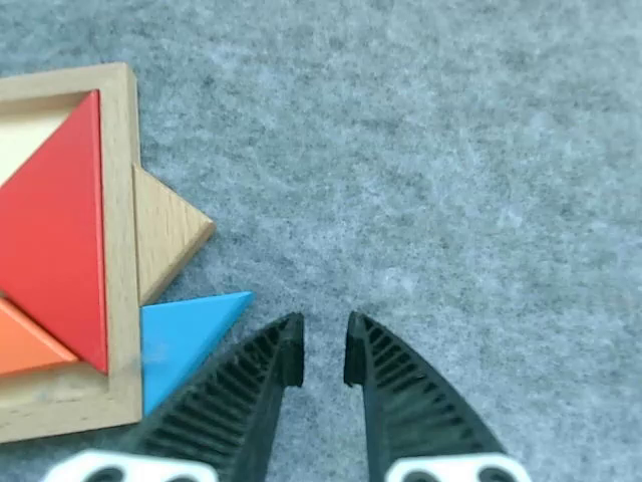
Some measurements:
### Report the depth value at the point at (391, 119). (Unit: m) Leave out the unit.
0.163

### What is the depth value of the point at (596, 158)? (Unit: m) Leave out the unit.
0.159

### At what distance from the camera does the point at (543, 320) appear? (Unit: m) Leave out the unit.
0.145

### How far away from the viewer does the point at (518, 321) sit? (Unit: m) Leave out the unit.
0.145

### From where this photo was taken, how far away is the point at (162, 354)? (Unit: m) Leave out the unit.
0.134

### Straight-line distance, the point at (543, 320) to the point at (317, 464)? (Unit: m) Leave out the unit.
0.083

